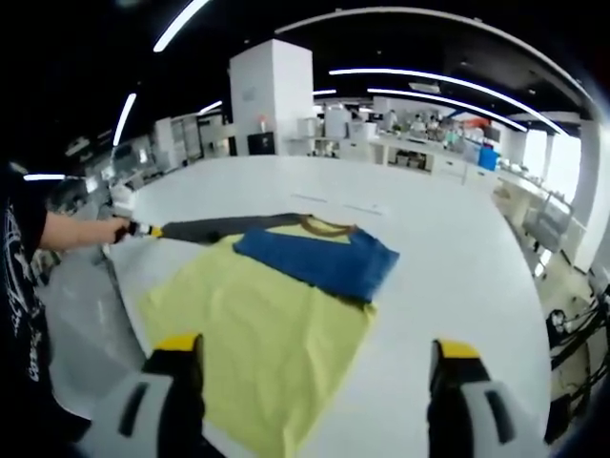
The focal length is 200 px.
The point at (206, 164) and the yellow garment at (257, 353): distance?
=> 165 cm
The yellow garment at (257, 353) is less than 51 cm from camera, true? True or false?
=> true
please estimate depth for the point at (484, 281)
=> 29 cm
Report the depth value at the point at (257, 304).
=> 28 cm
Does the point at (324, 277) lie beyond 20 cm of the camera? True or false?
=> true
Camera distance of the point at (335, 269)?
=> 34 cm
